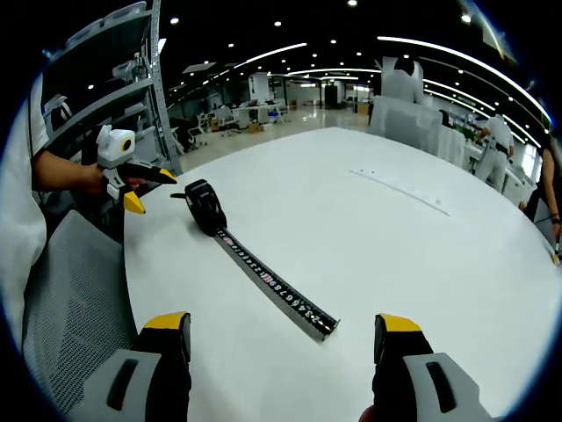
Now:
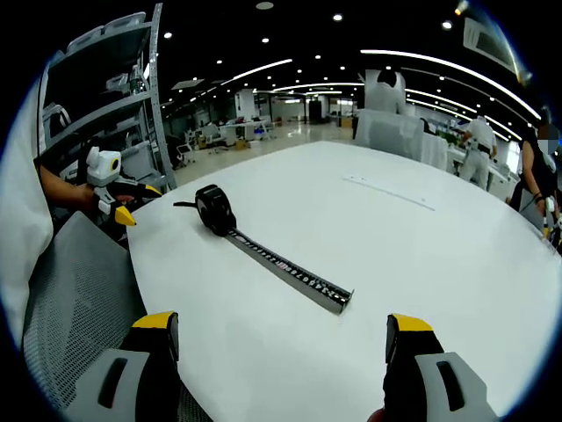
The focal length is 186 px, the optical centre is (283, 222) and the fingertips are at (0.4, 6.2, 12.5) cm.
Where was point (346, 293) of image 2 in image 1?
[331, 320]
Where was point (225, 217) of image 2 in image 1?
[213, 216]
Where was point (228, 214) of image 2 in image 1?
[218, 212]
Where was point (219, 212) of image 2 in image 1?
[206, 211]
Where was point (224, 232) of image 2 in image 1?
[213, 232]
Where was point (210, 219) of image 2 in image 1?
[198, 217]
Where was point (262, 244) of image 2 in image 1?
[249, 249]
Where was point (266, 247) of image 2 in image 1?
[253, 253]
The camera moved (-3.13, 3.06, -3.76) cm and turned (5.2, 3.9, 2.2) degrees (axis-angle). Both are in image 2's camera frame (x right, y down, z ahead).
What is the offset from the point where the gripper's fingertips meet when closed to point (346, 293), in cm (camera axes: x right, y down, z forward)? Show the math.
In image 1: (331, 320)
Lens distortion: too large to triangulate
Depth ≈ 20.0 cm
Right of the camera ≈ 7.4 cm
Down from the camera ≈ 8.3 cm
From the fingertips = (right, down, depth) - fingertips = (7.4, 8.3, 20.0) - (0.4, 6.2, 12.5) = (7.0, 2.1, 7.5) cm
Is that point where the fingertips would close? no
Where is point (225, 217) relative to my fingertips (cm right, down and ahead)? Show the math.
In image 1: (213, 216)
Lens distortion: small
With the camera's turn undone = (213, 216) rotated by (-5.2, -3.9, -2.2) degrees = (198, 236)
Shift in x = 198 - 225 = -27 px
Pixels from centre = 198 - 283 = -85 px
Depth = (focal length · move right - pixels from centre · move ahead) / shift = (186 · (-3.13) - (-85) · (-3.76)) / (-27) = (-582.18 - 319.6) / (-27) = -901.78 / (-27) = 33.4 cm
Right of the camera ≈ -10.8 cm
Down from the camera ≈ -1.0 cm
From the fingertips = (right, down, depth) - fingertips = (-10.8, -1.0, 33.4) - (0.4, 6.2, 12.5) = (-11.2, -7.2, 20.9) cm
Is that point where the fingertips would close? no
